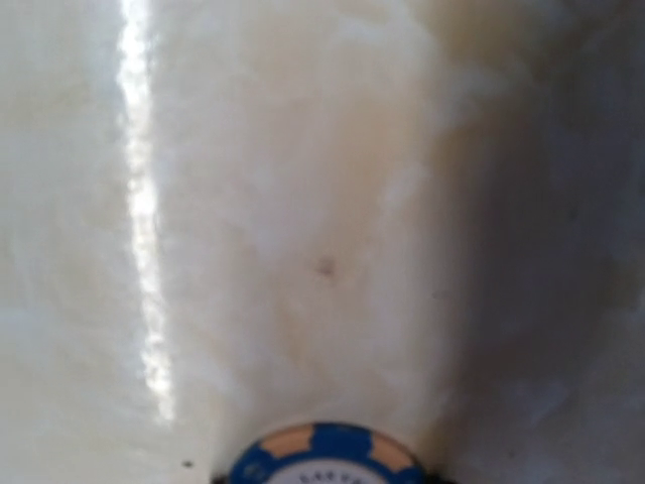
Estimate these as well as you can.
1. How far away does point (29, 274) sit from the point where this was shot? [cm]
8.2 centimetres.
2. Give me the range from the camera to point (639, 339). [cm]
8.4 centimetres.
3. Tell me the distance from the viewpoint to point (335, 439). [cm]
8.8 centimetres.
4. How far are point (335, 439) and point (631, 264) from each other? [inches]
2.4 inches.
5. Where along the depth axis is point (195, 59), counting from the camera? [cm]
7.1 centimetres.
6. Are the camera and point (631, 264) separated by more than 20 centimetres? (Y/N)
N.
